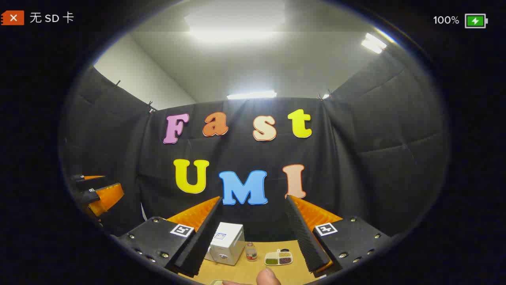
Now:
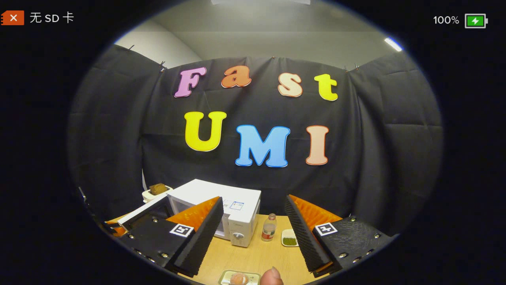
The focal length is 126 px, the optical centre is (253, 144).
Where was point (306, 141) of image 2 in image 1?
[283, 180]
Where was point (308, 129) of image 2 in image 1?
[284, 169]
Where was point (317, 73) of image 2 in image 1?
[291, 109]
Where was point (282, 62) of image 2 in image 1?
[256, 104]
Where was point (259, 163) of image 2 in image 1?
[242, 202]
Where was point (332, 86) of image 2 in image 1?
[305, 121]
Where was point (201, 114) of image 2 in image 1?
[187, 162]
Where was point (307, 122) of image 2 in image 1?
[283, 163]
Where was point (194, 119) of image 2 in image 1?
[182, 166]
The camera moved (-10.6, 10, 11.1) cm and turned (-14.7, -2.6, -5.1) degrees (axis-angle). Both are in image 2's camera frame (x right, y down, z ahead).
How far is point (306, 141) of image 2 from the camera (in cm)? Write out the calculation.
Match in image 1: (283, 180)
Lens distortion: too large to triangulate
Estimated depth ~ 70.6 cm
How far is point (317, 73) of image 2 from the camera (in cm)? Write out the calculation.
Match in image 1: (291, 109)
Lens distortion: too large to triangulate
Estimated depth ~ 72.3 cm
